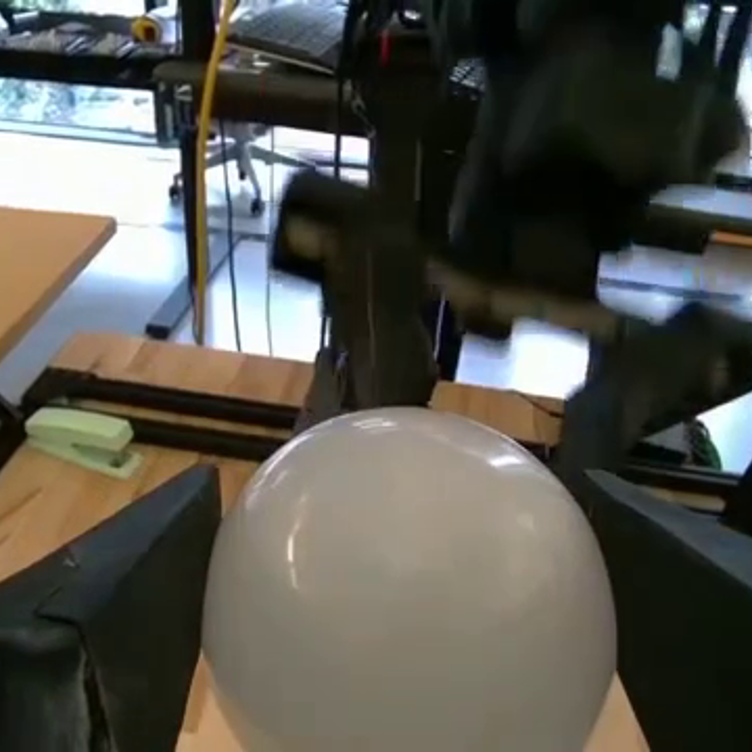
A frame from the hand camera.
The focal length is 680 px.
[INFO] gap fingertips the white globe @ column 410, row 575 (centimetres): 2.8
